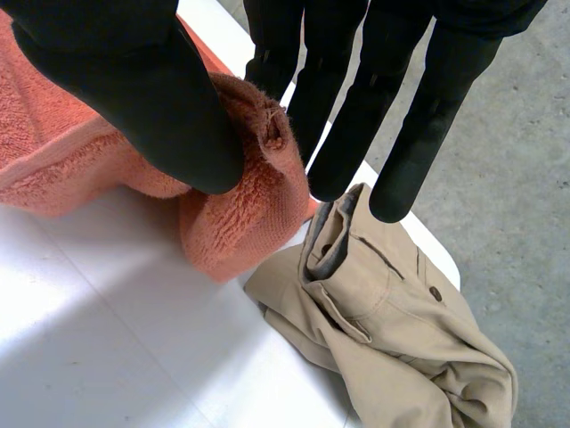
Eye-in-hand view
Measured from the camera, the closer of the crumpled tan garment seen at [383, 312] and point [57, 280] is point [57, 280].
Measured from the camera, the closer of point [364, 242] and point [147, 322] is point [147, 322].
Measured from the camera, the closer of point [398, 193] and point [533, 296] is point [398, 193].
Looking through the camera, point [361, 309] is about 232 millimeters away.
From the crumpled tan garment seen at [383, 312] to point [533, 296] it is 553 millimeters.
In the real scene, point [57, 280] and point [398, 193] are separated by 189 millimeters, point to point.
